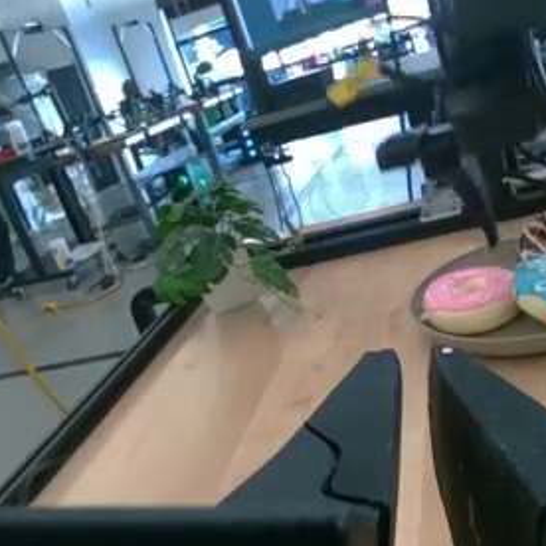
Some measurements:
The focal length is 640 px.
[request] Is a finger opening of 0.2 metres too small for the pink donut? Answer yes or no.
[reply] No.
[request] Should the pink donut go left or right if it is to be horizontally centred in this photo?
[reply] Left.
